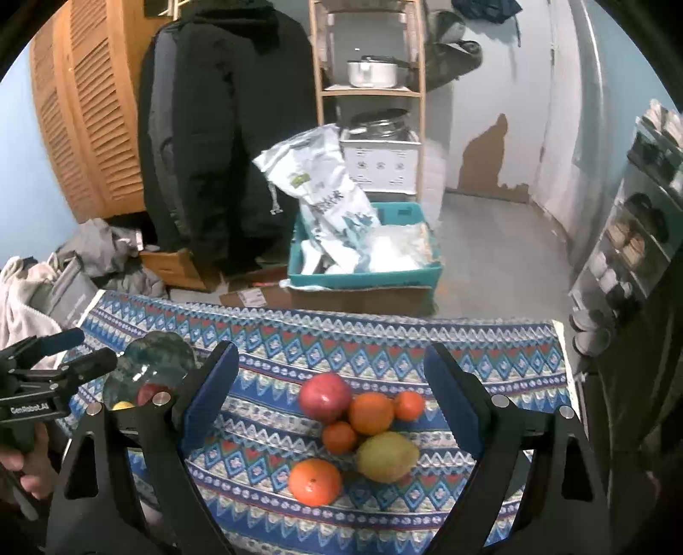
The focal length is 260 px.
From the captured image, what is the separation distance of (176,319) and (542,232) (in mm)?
1774

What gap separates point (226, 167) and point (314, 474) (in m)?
0.628

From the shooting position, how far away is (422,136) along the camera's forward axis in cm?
63.1

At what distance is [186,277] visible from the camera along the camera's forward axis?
97.6 cm

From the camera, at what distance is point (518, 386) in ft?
1.073

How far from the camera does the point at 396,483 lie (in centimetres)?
26.8

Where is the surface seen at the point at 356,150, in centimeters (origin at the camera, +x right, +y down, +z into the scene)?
(7.2, -35.3, 67.5)

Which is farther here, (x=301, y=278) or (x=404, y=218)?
(x=404, y=218)

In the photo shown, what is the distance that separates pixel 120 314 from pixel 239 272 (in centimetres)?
50.1

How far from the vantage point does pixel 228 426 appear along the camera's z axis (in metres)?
0.322

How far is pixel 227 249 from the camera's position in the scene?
2.322 feet

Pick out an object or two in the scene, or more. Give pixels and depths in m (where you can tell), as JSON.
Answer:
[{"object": "yellow-green pear", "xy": [386, 456], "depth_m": 0.254}, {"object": "red apple", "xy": [324, 397], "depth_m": 0.308}, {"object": "plate", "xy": [159, 356], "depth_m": 0.440}, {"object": "shelf rack", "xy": [640, 238]}]

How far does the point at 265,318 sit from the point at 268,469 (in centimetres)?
25.9

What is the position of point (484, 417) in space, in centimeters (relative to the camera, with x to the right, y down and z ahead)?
(4.6, 4.2, 6.1)

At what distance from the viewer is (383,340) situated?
1.374 feet

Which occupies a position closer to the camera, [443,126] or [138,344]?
[138,344]

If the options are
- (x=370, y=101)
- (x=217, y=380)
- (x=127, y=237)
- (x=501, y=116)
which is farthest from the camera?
(x=501, y=116)

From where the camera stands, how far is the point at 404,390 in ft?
1.219
